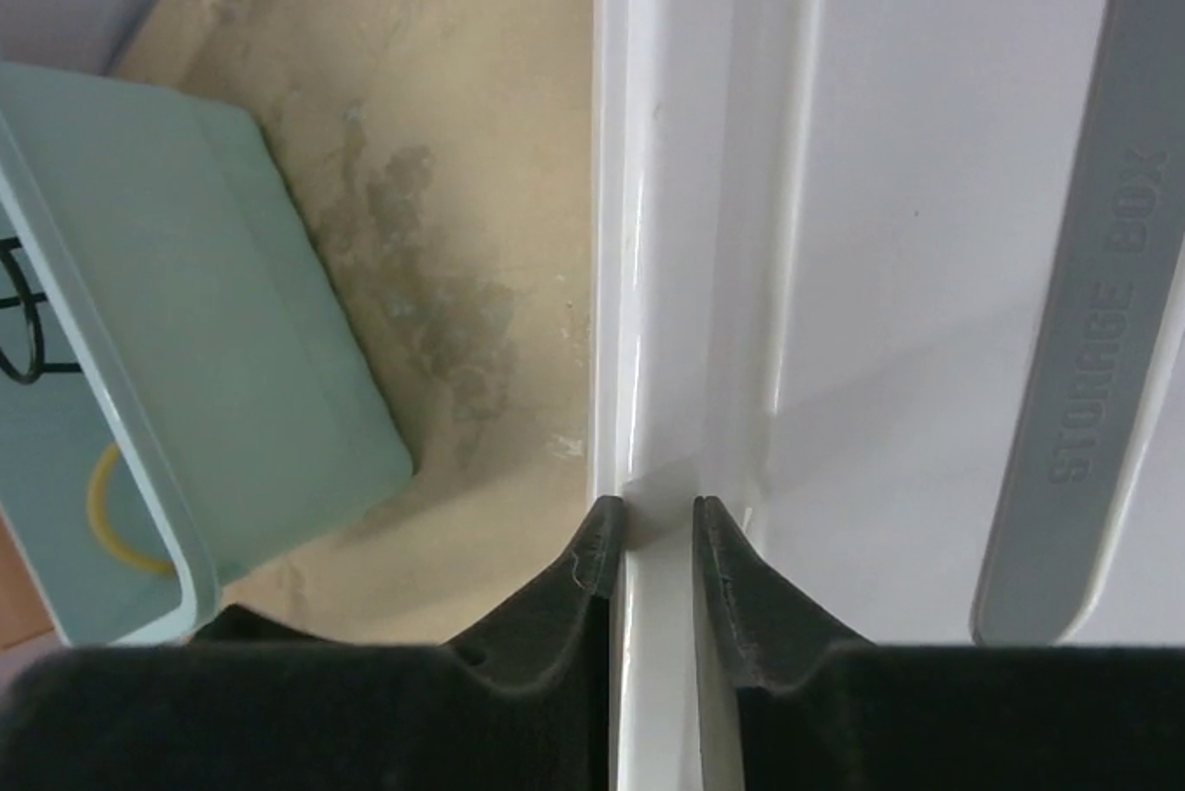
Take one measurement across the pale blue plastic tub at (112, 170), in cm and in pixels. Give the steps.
Real size ≈ 24.5 cm
Edges: (4, 62), (248, 570)
Size in the image = sqrt((248 - 4)^2 + (570 - 62)^2) = 564 px
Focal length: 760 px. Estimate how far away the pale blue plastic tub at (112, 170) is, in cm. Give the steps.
Distance = focal length * real size / size in the image = 760 * 24.5 / 564 = 33.0 cm
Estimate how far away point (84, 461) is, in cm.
46.4
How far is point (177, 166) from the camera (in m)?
0.382
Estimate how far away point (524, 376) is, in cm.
38.3
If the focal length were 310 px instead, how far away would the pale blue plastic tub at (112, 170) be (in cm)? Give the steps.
Distance = focal length * real size / size in the image = 310 * 24.5 / 564 = 13.5 cm
